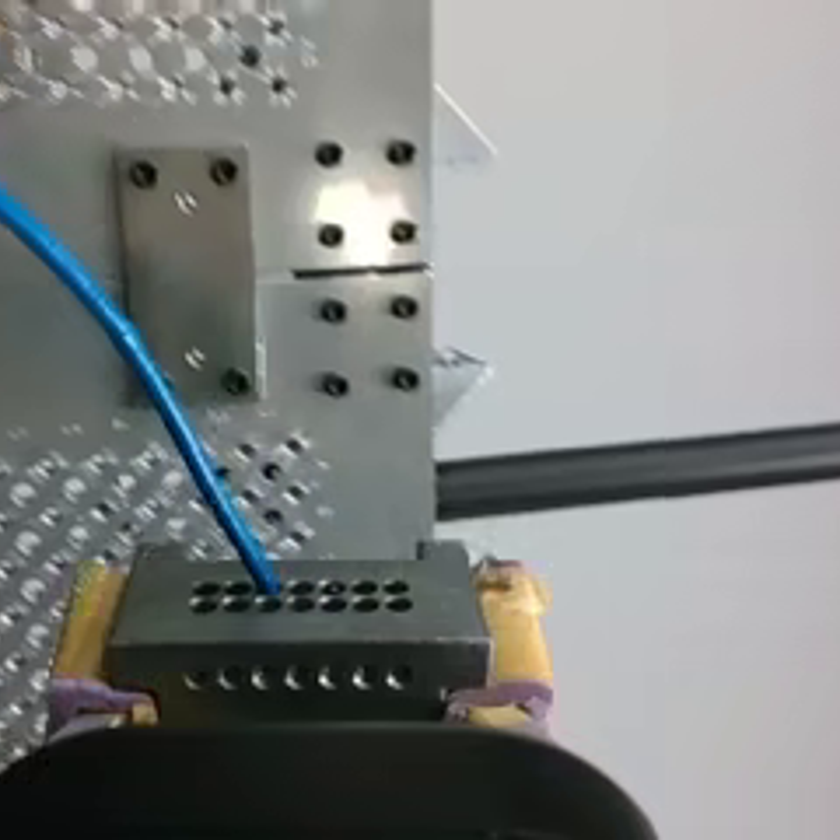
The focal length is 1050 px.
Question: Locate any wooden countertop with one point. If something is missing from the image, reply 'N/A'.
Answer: N/A

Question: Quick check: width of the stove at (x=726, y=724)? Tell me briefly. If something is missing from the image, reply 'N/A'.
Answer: N/A

